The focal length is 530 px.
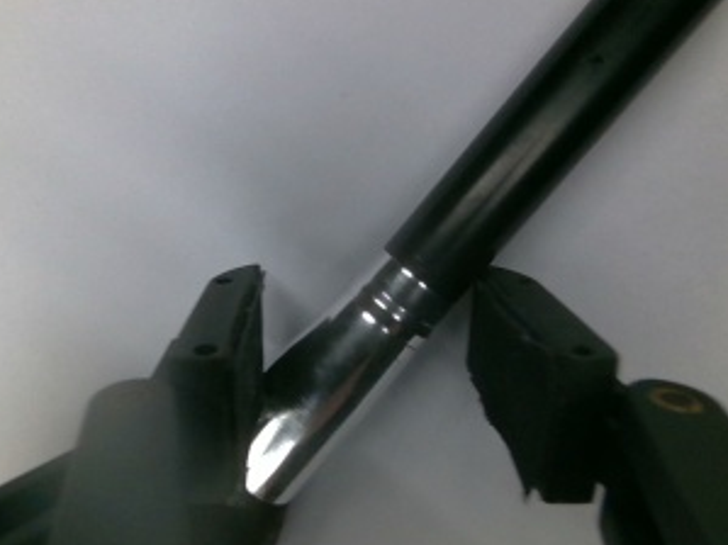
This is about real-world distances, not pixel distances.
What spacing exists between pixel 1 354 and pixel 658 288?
0.146 meters

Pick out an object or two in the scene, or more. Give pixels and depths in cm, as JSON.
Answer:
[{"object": "makeup brush", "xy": [488, 190], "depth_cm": 9.1}]

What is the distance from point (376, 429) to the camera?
114 mm

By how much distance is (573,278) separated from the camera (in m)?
0.107

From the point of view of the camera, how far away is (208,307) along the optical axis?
0.077m

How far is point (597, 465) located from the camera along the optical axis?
7.0 cm

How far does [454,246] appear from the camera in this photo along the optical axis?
93 mm

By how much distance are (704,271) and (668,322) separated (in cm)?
1.1

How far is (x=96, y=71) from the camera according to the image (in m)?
0.110

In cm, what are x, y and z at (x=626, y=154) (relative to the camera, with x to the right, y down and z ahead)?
(4.9, -2.2, 10.3)

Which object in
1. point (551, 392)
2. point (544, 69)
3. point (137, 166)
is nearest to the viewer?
point (551, 392)

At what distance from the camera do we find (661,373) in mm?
107

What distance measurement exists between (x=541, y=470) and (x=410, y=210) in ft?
0.181

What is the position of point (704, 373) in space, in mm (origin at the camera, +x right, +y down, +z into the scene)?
(65, 19, 107)

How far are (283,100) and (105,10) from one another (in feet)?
0.143

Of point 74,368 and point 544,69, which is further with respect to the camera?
point 74,368

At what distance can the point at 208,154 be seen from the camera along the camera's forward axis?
0.361 feet

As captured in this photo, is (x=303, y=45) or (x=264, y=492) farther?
(x=303, y=45)
